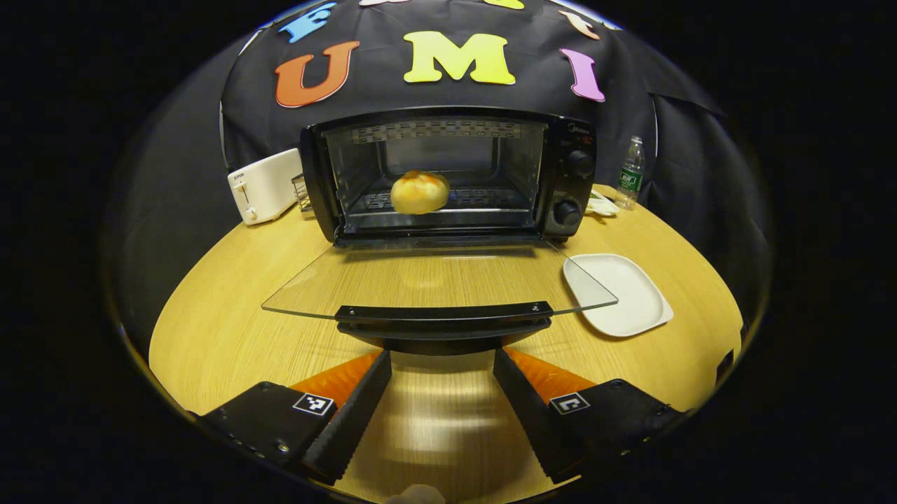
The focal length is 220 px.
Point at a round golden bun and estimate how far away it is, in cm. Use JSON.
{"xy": [420, 192], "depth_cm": 22.1}
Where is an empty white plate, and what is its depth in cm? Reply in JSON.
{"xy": [620, 294], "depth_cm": 19.0}
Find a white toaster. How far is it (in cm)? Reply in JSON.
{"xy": [263, 185], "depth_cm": 30.8}
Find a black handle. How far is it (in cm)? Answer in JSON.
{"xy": [443, 319], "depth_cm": 10.9}
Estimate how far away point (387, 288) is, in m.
0.217
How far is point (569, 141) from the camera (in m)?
0.172
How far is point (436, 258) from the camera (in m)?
0.255
